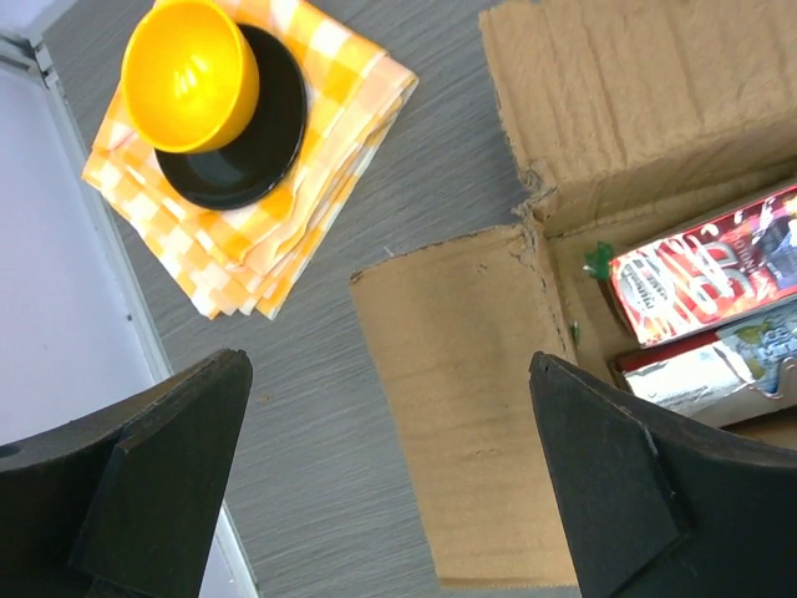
The red toothpaste carton near (701, 277) lies roughly 21.2 cm from the fingertips.
